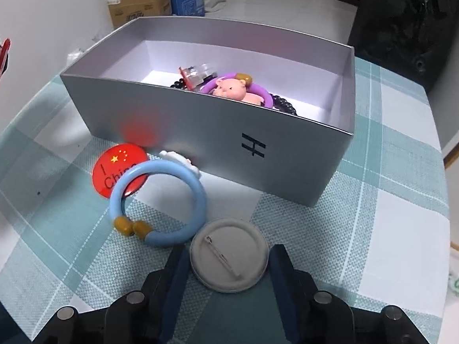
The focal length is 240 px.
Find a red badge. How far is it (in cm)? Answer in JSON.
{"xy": [114, 167], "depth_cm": 15.0}
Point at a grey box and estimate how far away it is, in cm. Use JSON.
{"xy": [224, 145], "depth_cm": 12.4}
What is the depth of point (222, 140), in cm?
12.0
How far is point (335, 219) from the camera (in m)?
0.14
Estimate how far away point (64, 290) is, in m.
0.11
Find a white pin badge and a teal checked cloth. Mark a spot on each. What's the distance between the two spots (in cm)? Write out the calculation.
White pin badge: at (230, 255), depth ≈ 12.4 cm
Teal checked cloth: at (382, 229), depth ≈ 13.0 cm
Offset across the image ≈ 9.7 cm
Depth offset = 13.0 - 12.4 = 0.6 cm
Distance = √(offset across the image² + depth offset²) = √(9.7² + 0.6²) = 9.7 cm
